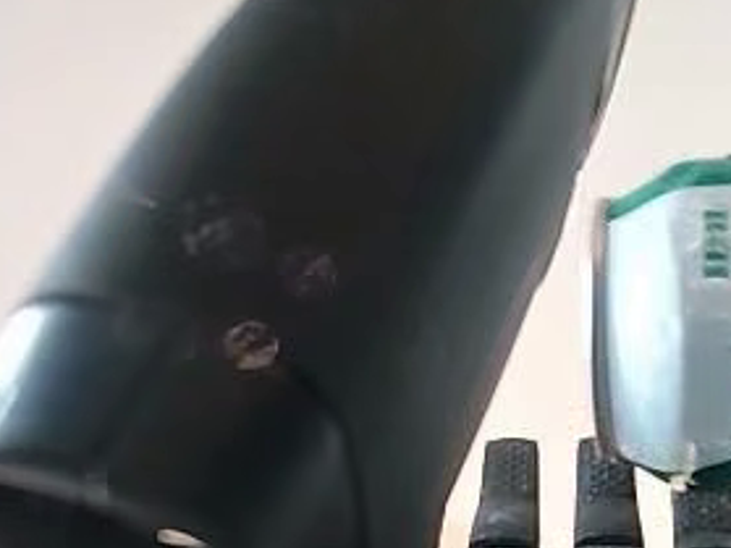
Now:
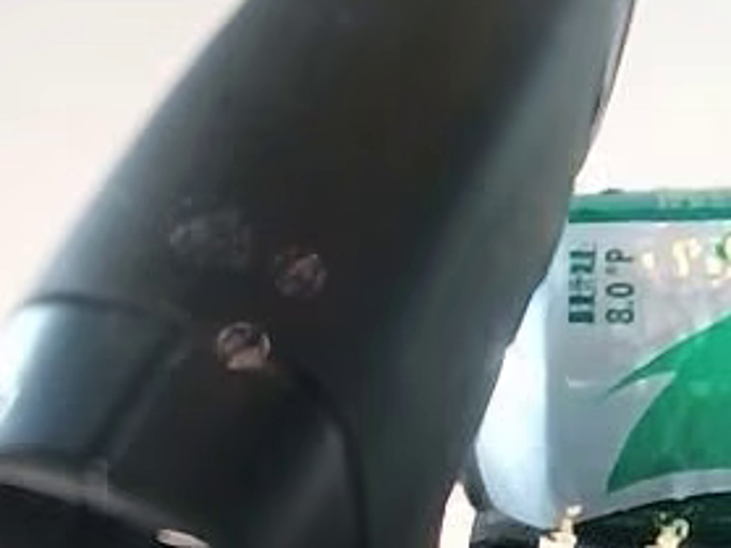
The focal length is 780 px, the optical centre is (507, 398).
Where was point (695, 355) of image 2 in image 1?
out of view
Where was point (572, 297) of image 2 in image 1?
[707, 253]
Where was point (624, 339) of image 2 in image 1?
out of view
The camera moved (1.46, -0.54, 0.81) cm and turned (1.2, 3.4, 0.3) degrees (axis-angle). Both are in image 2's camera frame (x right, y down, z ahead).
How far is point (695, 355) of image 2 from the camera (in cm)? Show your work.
Same point in image 1: out of view, so can't triangulate
Depth ≈ 11.9 cm
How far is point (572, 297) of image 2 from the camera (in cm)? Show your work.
Same point in image 1: (707, 253)
Lens distortion: small
Corrected for the turn = (707, 253) rotated by (-1.2, -3.4, -0.3) degrees = (657, 271)
Parallax in x = 657 - 572 = 85 px
Pixels from centre = 657 - 507 = 150 px
Depth = (focal length * move right - pixels from centre * move ahead) / parallax = (780 * 1.46 - 150 * 0.81) / 85 = (1138.8 - 121.5) / 85 = 1017.3 / 85 = 12.0 cm
